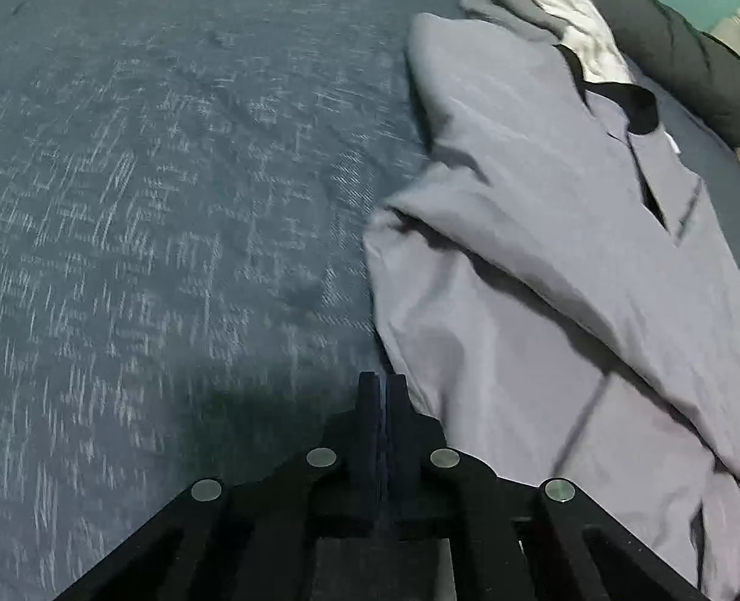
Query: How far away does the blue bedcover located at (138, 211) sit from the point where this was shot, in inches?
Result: The distance between the lens and the blue bedcover located at (138, 211) is 5.4 in.
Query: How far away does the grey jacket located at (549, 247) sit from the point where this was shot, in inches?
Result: The distance between the lens and the grey jacket located at (549, 247) is 6.0 in.
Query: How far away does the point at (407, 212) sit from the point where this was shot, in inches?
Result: The distance between the lens and the point at (407, 212) is 6.5 in.
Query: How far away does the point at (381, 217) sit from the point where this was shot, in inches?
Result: The distance between the lens and the point at (381, 217) is 6.8 in.
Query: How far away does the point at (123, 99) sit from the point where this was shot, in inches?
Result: The distance between the lens and the point at (123, 99) is 6.0 in.
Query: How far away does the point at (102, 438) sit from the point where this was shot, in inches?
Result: The distance between the lens and the point at (102, 438) is 4.1 in.
